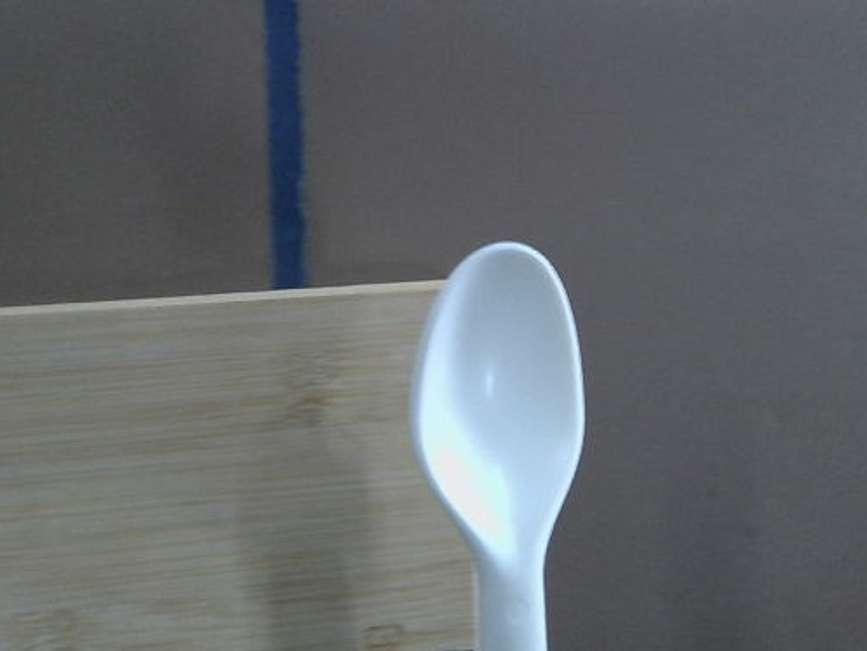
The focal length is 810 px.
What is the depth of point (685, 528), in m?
0.237
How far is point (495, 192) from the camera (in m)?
0.233
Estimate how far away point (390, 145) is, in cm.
22.9
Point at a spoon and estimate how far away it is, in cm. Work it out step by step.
Location: (497, 399)
Endpoints: (420, 462), (577, 462)
Size in the image = 577 − 420 = 157 px
True size ≈ 2.9 cm
Distance from the camera = focal length × true size / size in the image = 810 × 2.9 / 157 = 15.0 cm
